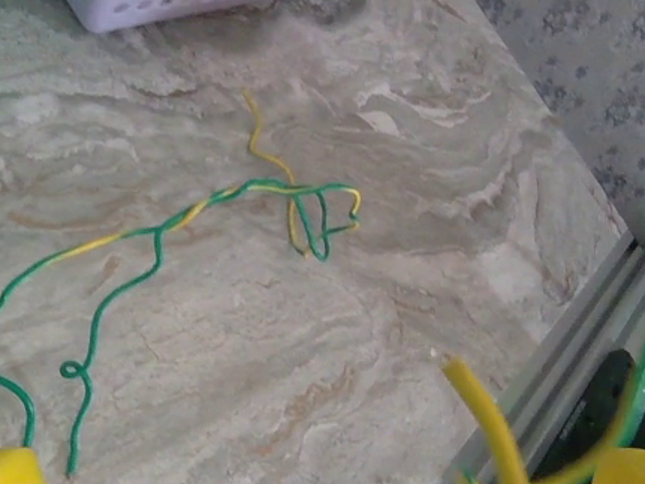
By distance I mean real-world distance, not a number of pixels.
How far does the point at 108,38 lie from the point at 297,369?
0.698ft

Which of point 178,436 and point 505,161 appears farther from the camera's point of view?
point 505,161

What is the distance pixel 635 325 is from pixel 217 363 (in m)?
0.399

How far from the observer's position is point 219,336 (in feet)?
0.976

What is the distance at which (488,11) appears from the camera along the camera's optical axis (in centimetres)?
66.0

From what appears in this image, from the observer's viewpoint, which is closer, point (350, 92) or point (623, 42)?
point (350, 92)

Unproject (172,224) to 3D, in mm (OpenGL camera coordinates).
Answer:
(-79, 9, -307)

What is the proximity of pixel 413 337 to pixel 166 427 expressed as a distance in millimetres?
168

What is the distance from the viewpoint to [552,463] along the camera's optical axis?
39.1 centimetres

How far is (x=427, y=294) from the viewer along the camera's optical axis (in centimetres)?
39.1

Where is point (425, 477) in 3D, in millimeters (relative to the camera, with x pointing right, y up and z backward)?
(59, -135, -334)

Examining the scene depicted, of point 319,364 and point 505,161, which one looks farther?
point 505,161

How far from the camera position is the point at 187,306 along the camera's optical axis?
0.294 metres

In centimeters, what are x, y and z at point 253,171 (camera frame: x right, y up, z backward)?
(-4.1, 4.2, -35.1)

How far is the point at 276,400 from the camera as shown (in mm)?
300

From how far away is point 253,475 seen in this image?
278 millimetres

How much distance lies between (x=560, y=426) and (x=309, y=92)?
29.1 centimetres

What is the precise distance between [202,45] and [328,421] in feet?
0.781

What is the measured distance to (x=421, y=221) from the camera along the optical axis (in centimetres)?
41.6

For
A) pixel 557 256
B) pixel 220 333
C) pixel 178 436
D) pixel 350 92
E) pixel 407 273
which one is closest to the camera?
pixel 178 436

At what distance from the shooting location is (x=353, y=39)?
454 mm

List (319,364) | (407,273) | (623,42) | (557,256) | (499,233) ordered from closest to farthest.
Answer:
1. (319,364)
2. (407,273)
3. (499,233)
4. (557,256)
5. (623,42)

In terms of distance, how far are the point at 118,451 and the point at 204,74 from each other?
222mm
